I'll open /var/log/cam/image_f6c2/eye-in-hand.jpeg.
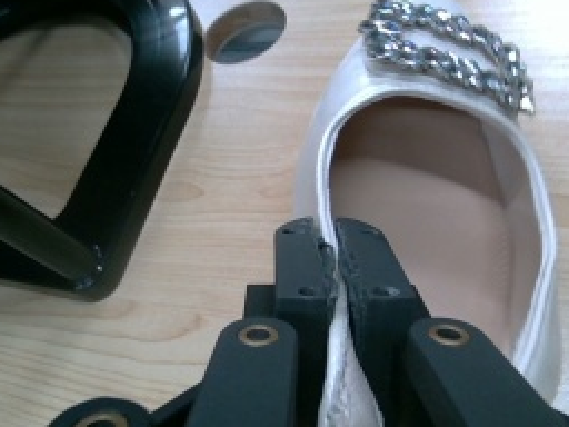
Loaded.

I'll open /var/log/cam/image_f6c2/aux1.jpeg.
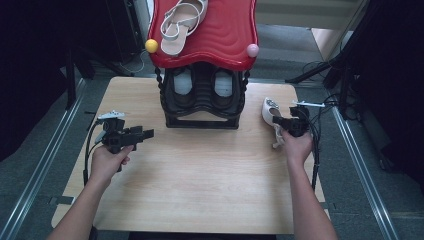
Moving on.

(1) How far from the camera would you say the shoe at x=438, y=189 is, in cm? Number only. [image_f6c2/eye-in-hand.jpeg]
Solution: 18.2
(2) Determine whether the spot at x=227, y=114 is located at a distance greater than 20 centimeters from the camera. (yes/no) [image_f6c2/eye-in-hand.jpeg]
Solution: yes
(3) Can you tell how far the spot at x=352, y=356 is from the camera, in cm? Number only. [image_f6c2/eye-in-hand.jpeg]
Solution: 8.4
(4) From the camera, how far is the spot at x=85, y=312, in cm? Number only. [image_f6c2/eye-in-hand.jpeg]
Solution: 21.0
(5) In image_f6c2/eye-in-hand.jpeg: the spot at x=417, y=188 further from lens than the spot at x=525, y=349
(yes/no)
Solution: yes
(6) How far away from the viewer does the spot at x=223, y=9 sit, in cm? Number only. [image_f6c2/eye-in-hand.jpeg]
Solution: 29.1
